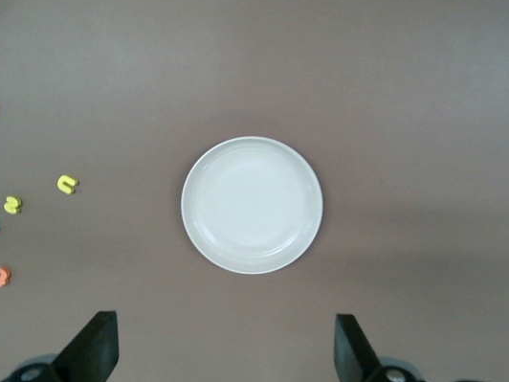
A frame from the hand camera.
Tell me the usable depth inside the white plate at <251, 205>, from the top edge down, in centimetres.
1.7
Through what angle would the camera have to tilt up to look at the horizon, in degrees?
79
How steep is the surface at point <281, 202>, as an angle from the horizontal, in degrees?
2
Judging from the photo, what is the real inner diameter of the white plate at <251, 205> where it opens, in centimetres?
18.8
